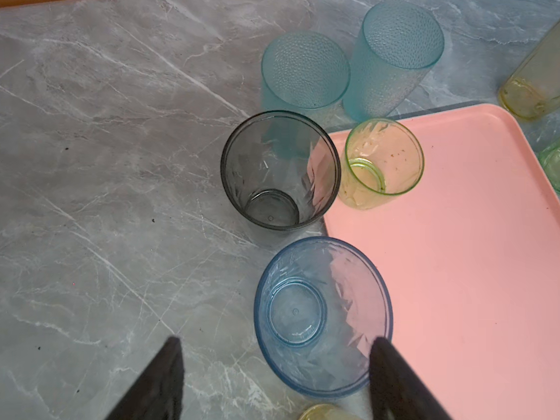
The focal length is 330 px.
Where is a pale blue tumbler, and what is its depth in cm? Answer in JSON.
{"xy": [399, 47], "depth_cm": 30.8}
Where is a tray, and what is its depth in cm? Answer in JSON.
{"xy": [514, 339], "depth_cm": 32.8}
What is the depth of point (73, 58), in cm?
40.7
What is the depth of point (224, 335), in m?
0.31
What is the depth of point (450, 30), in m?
0.48
